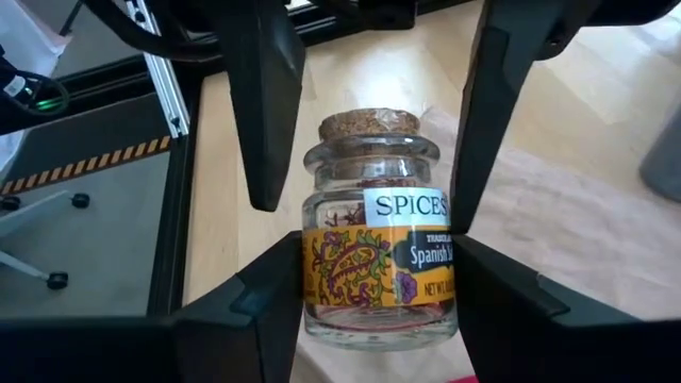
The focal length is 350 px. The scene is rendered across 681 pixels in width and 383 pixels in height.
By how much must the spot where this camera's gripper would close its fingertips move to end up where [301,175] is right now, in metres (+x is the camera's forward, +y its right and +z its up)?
(0.213, -0.046, 0.033)

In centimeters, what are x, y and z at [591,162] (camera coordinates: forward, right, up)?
(27.4, 20.1, 2.2)

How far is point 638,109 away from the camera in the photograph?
0.296 metres

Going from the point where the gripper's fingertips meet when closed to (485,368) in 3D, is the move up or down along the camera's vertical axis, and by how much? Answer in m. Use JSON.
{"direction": "down", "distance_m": 0.024}

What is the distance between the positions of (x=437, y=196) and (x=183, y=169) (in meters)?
0.318

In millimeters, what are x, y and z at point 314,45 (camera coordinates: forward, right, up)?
(447, -33, 188)

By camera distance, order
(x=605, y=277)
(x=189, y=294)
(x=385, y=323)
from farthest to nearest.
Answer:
(x=189, y=294) → (x=605, y=277) → (x=385, y=323)

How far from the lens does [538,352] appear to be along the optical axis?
63mm

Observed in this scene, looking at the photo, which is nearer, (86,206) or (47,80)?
(47,80)

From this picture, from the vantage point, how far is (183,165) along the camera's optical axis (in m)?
0.353

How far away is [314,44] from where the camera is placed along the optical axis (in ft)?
1.462

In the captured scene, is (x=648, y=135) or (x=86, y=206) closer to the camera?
(x=648, y=135)

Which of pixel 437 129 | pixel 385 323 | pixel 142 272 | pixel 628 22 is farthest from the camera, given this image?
pixel 142 272

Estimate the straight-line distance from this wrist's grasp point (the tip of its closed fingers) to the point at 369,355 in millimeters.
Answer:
135

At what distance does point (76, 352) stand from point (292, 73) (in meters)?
0.107

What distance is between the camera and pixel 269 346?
0.066 m

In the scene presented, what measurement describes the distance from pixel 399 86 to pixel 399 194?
0.313 m

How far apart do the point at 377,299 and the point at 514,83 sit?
62 mm

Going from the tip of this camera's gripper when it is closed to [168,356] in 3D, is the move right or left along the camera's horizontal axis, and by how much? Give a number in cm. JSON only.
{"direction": "left", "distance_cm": 2.8}

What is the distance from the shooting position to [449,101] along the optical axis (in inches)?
13.57

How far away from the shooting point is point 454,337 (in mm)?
213

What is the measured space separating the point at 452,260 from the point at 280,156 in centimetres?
5.9

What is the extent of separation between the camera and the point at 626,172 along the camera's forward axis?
10.36 inches

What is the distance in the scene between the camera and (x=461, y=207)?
0.088m

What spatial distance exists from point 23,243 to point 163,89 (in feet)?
5.013

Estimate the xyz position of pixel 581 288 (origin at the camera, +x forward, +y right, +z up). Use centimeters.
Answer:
(21.8, 15.4, -6.3)

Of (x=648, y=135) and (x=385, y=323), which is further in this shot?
(x=648, y=135)
